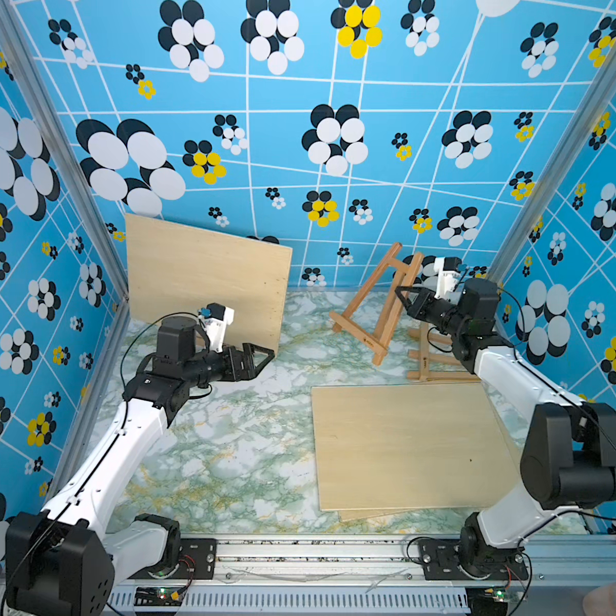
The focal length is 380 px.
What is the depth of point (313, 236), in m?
1.12
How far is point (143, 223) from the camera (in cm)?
95.5
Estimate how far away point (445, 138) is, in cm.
90.7
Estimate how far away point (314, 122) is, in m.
0.88
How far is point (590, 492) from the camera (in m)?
0.46
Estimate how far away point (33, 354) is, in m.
0.83
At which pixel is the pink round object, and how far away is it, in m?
(615, 600), 0.696 m
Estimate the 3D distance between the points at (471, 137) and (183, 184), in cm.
72.1
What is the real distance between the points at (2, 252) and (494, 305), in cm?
93.9
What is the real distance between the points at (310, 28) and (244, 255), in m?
0.47
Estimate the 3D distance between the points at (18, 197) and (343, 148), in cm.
72.5
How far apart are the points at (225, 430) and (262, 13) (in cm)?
89.1
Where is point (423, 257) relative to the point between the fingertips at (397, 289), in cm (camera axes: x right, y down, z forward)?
4.9, -6.9, -3.0
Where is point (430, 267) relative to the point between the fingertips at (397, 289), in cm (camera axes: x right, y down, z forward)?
4.8, -4.2, -7.3
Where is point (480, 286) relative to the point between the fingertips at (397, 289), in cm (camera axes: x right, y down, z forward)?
9.8, 0.9, -18.0
